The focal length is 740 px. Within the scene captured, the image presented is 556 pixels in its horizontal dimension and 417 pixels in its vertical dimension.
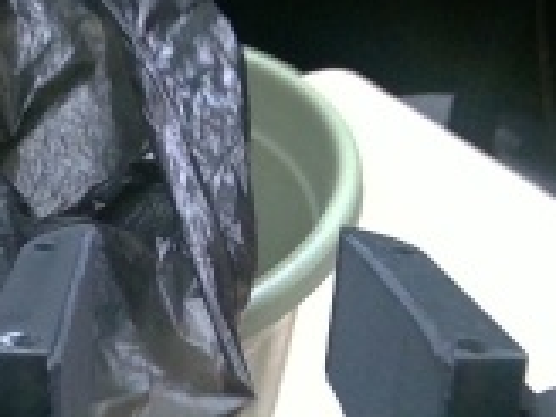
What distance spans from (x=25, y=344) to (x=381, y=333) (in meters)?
0.043

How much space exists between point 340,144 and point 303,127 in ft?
0.121

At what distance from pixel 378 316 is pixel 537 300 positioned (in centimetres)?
43.9

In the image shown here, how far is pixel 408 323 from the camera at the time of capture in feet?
0.275

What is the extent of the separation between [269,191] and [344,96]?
44.4cm

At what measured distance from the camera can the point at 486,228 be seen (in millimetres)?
566

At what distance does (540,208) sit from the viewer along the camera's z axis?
594 mm

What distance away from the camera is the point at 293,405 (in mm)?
411

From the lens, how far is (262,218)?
1.014 feet

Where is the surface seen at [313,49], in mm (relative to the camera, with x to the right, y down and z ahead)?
(65, -325, 1554)

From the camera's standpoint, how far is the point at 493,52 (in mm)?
1704

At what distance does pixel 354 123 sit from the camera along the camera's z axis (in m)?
0.688

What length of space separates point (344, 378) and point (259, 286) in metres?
0.086

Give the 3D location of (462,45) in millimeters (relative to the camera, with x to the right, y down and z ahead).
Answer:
(397, -360, 1748)

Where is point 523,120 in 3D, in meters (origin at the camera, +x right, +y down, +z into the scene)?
(0.544, -0.199, 1.810)

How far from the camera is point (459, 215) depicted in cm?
57.7

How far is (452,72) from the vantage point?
1787 millimetres
